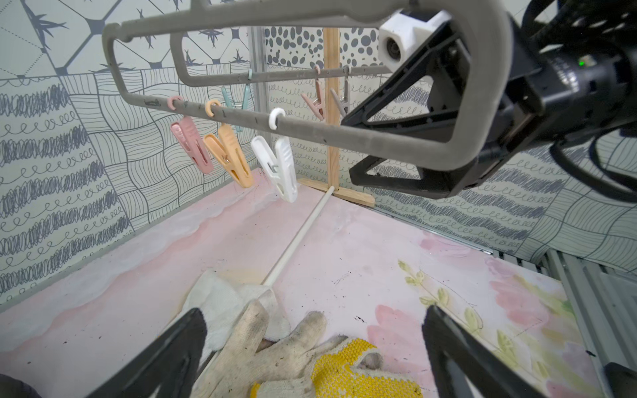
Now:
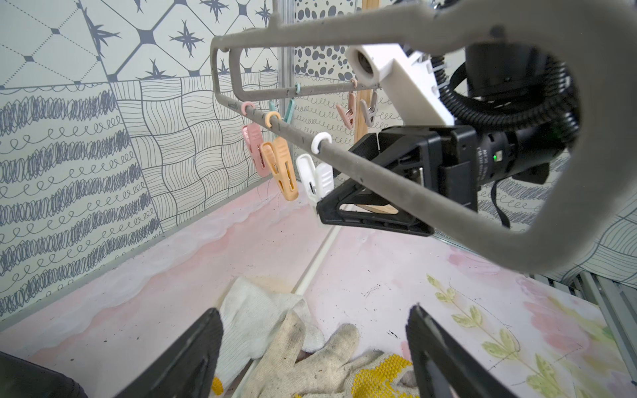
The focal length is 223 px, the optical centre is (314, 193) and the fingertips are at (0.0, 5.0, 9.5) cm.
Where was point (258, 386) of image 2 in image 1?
[216, 377]
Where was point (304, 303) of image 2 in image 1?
[271, 293]
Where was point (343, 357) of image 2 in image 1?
[308, 344]
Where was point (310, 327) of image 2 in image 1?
[275, 317]
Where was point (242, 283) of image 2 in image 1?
[208, 277]
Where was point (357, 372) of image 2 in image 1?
[319, 357]
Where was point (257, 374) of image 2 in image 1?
[217, 365]
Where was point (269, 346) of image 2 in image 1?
[229, 337]
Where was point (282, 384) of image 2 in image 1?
[240, 373]
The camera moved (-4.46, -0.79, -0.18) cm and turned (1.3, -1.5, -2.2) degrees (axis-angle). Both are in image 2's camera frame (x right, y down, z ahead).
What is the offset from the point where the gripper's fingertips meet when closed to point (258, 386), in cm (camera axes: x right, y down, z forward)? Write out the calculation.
Same point in image 1: (216, 377)
Lens distortion: small
Without the rotation = (216, 377) rotated by (-1.3, 1.5, 2.2) degrees = (214, 380)
Shift in x = 214 - 258 = -44 px
Pixels from centre = 214 - 314 = -100 px
Depth = (focal length * move right - pixels from centre * move ahead) / shift = (223 * (-4.46) - (-100) * (-0.18)) / (-44) = (-994.58 - 18) / (-44) = -1012.58 / (-44) = 23.0 cm
Right of the camera: about -5.7 cm
Down from the camera: about 18.7 cm
From the fingertips = (right, down, depth) - fingertips = (-5.7, 18.7, 23.0) - (0.0, 5.0, 9.5) = (-5.7, 13.7, 13.5) cm
Is that point where the fingertips would close? no
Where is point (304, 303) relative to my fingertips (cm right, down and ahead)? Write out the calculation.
Same point in image 1: (271, 293)
Lens distortion: small
Without the rotation = (271, 293) rotated by (-1.3, 1.5, 2.2) degrees = (273, 297)
Shift in x = 273 - 304 = -31 px
Pixels from centre = 273 - 314 = -41 px
Depth = (focal length * move right - pixels from centre * move ahead) / shift = (223 * (-4.46) - (-41) * (-0.18)) / (-31) = (-994.58 - 7.38) / (-31) = -1001.96 / (-31) = 32.3 cm
Right of the camera: about -1.4 cm
Down from the camera: about 14.9 cm
From the fingertips = (right, down, depth) - fingertips = (-1.4, 14.9, 32.3) - (0.0, 5.0, 9.5) = (-1.4, 9.9, 22.8) cm
Is that point where the fingertips would close? no
